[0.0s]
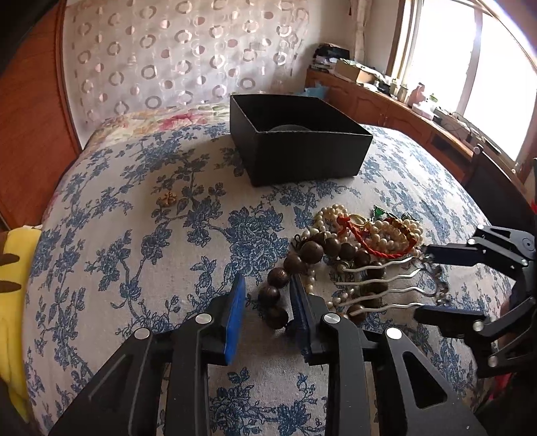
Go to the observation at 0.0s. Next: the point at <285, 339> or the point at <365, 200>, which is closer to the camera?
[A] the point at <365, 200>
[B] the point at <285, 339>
B
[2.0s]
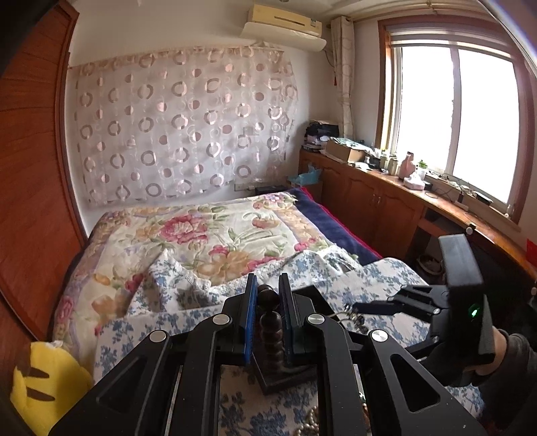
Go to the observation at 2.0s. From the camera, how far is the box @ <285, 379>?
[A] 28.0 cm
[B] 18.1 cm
B
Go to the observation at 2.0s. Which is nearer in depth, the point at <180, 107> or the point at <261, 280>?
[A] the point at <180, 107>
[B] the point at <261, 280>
B
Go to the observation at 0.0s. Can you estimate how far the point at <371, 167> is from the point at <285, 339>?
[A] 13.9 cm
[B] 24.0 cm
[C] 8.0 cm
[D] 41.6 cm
B
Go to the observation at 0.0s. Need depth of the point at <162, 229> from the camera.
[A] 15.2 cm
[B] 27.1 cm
A
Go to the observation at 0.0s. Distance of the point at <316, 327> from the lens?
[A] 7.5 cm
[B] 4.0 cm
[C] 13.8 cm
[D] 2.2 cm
A
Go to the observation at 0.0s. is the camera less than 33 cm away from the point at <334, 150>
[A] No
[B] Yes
B
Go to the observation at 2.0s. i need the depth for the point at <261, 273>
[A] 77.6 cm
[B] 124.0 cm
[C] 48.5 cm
A
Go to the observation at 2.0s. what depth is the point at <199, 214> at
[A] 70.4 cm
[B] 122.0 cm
B
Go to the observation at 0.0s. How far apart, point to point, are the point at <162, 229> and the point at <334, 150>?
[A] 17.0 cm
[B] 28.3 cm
A
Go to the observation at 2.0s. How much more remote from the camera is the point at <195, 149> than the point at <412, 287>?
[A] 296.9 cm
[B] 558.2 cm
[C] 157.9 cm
C
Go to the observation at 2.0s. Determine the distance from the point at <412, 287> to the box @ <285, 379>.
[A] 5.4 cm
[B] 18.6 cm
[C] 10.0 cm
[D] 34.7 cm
B
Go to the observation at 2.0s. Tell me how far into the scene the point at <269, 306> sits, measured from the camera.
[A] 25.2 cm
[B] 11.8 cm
B
